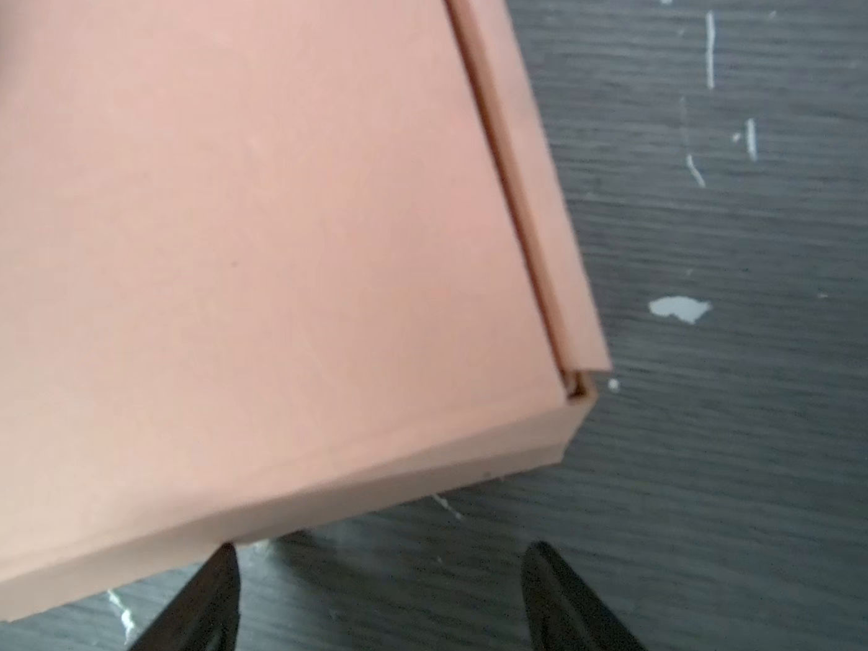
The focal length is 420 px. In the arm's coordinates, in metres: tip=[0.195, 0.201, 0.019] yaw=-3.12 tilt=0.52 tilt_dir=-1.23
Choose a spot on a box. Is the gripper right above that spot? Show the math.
Box: at (202, 287)
Spot straight below the gripper: (387, 539)
Gap right in the picture ~ -0.025 m
Gap up in the picture ~ 0.057 m
Picture right, in the arm's axes = (cos(yaw), sin(yaw)) = (cos(-3.12), sin(-3.12)) = (-1.000, -0.022)
Picture up, in the arm's axes = (-sin(yaw), cos(yaw)) = (0.022, -1.000)
Move = gap right * picture right + gap up * picture up = -0.025 * (-1.000, -0.022) + 0.057 * (0.022, -1.000) = (0.026, -0.056) m
Goal = tip + move = (0.195, 0.201) + (0.026, -0.056) = (0.221, 0.145) m
Distance to move = sqrt(0.026**2 + (-0.056)**2) = 0.062 m
Lined up (within 0.02 m)? 0.062 >= 0.02, so no
